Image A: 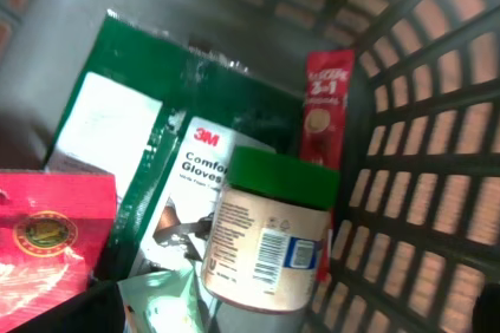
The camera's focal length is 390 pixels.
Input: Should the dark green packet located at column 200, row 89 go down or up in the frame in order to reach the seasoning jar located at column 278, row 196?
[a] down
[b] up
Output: [a]
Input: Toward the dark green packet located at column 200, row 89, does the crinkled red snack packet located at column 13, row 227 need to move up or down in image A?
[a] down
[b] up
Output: [b]
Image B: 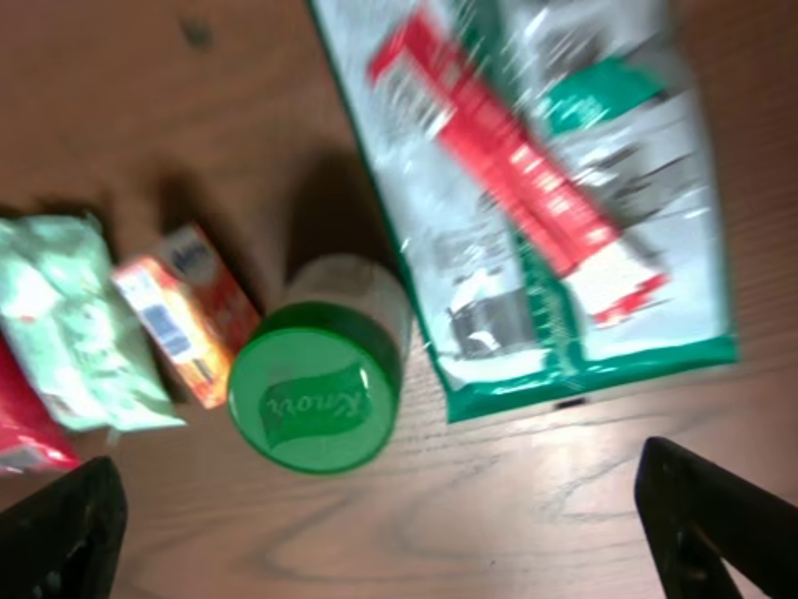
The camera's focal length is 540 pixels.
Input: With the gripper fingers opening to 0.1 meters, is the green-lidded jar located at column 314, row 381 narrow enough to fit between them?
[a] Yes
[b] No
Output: [a]
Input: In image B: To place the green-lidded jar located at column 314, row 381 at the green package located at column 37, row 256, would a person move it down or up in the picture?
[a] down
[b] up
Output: [b]
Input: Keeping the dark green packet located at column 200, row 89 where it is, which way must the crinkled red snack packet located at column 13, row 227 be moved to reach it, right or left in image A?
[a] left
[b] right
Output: [b]
